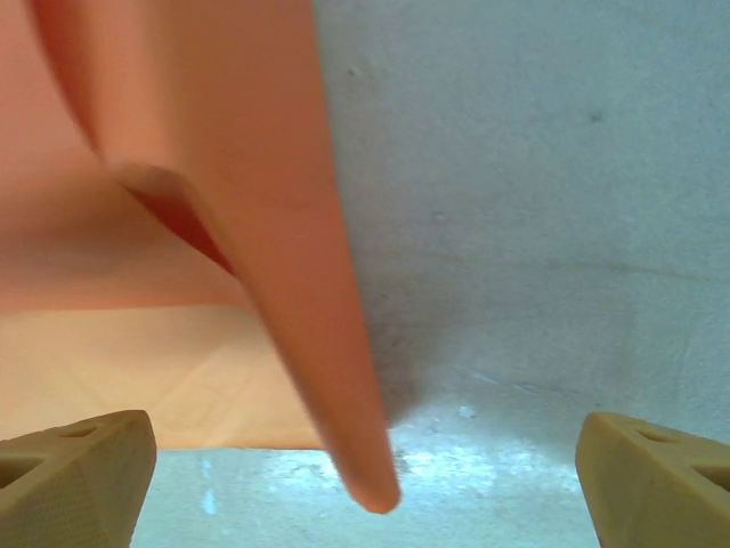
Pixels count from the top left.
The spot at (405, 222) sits 12 cm from the camera.
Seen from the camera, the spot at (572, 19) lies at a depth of 10 cm.
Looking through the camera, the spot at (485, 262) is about 11 cm away.
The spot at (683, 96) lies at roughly 10 cm from the camera.
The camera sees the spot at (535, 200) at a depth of 11 cm.
